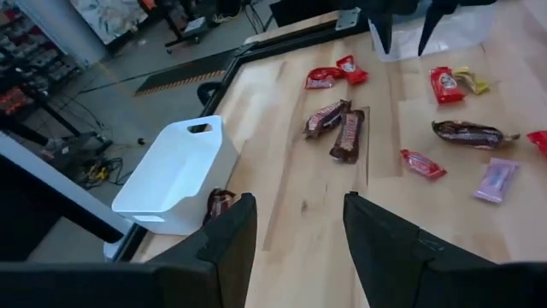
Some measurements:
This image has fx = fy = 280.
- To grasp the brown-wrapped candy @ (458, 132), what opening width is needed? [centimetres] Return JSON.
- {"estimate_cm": 2.6}
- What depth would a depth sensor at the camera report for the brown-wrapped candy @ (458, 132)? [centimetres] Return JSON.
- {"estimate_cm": 34.2}
